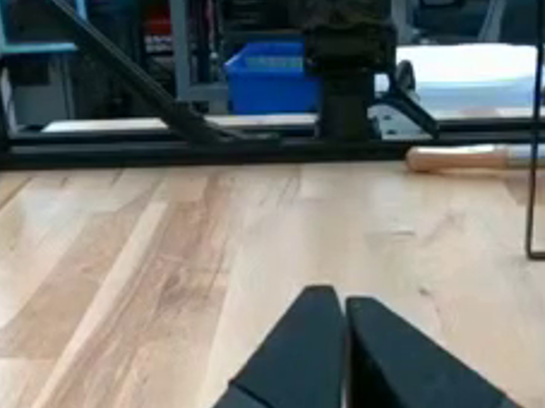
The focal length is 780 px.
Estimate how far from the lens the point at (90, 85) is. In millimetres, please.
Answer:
2828 mm.
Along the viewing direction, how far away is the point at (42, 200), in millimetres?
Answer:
700 mm.
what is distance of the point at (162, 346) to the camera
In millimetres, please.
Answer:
458 mm.
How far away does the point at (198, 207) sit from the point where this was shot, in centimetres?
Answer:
66.8 cm.
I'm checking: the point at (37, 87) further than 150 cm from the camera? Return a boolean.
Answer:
True
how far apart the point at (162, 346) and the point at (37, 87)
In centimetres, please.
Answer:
251.5 cm.
